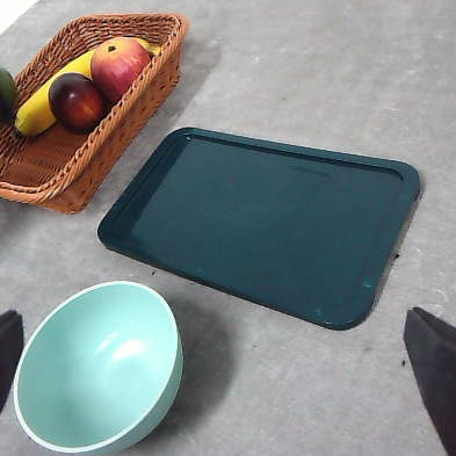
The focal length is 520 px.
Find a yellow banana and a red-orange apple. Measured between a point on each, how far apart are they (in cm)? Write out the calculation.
Yellow banana: pixel (42, 100), depth ≈ 59.2 cm
Red-orange apple: pixel (120, 64), depth ≈ 56.2 cm
Offset across the image ≈ 9.9 cm
Depth offset = 59.2 − 56.2 = 3.0 cm
Total distance = √(offset across the image² + depth offset²) = √(9.9² + 3.0²) = 10.3 cm
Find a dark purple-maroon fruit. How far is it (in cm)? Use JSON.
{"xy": [76, 100], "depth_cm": 56.5}
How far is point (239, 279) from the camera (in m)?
0.425
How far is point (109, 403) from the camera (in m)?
0.385
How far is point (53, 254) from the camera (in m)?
0.508
